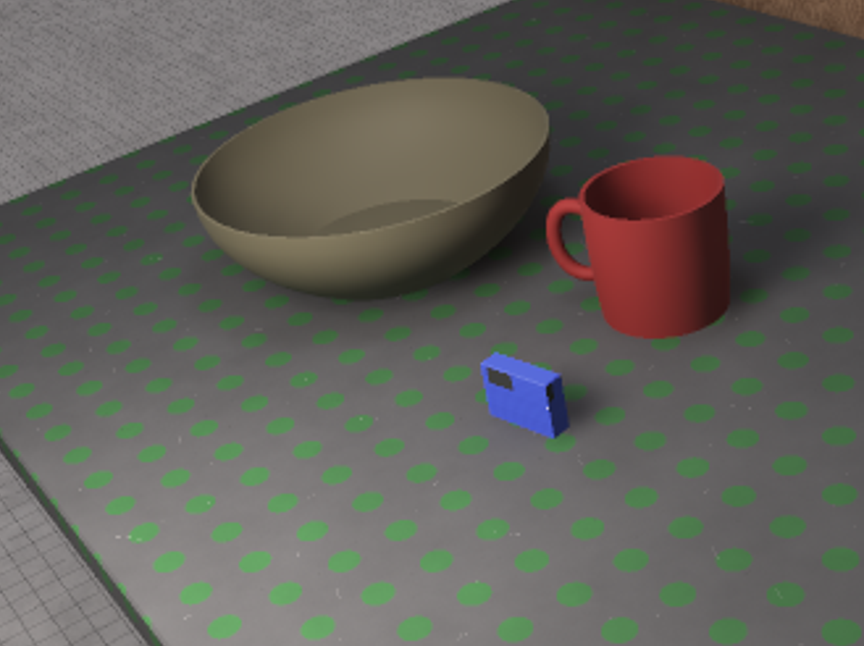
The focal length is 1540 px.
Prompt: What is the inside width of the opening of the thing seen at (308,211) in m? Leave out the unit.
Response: 0.252

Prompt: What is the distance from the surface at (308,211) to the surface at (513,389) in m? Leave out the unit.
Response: 0.344

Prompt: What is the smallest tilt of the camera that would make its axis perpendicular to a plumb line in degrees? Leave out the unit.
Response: 30

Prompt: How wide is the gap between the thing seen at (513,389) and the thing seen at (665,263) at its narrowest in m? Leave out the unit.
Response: 0.093

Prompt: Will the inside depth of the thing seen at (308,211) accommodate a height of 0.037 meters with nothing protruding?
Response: yes

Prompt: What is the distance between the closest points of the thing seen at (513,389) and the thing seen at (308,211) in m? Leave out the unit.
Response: 0.113

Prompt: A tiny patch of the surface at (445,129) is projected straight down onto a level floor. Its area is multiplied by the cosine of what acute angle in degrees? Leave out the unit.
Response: 58

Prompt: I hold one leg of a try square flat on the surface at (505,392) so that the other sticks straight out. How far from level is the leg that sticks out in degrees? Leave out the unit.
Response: 0

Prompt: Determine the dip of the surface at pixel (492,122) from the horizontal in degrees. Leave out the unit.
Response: 65

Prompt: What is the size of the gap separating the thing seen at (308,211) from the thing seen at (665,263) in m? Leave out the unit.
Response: 0.032

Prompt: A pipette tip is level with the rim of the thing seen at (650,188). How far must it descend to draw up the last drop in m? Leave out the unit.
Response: 0.080

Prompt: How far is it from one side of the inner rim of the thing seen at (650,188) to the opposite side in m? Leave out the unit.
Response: 0.083

